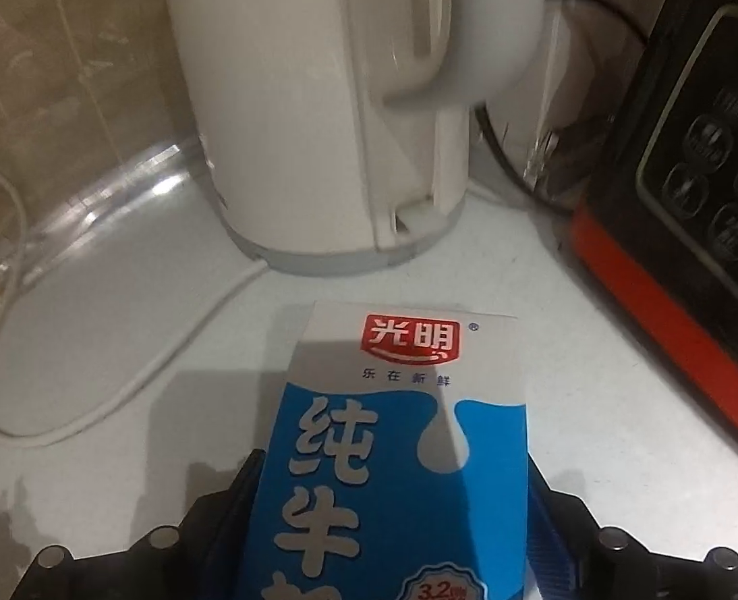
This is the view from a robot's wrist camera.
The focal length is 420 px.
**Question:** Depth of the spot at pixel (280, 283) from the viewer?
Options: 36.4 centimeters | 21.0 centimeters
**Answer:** 21.0 centimeters

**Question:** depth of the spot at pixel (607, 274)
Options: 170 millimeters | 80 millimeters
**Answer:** 170 millimeters

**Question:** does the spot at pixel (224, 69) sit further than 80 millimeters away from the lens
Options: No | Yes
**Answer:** Yes

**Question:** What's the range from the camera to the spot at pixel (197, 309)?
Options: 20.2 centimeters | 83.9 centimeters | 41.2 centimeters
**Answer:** 20.2 centimeters

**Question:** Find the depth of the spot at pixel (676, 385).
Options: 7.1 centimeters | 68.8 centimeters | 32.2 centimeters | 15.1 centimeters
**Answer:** 15.1 centimeters

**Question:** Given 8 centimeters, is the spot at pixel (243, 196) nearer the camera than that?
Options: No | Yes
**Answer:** No

